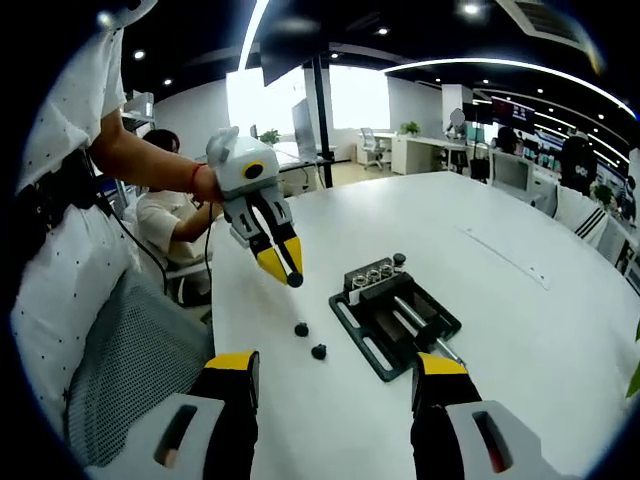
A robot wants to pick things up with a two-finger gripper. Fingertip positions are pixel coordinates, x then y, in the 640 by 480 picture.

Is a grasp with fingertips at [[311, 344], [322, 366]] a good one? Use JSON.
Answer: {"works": true}

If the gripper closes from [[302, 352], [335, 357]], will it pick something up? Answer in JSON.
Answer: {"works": true}

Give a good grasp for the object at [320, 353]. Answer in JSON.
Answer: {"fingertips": [[303, 356], [335, 349]]}

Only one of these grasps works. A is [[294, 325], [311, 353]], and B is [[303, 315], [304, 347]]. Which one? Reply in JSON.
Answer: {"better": "B", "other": "slips"}

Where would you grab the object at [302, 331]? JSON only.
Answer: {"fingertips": [[294, 318], [311, 345]]}

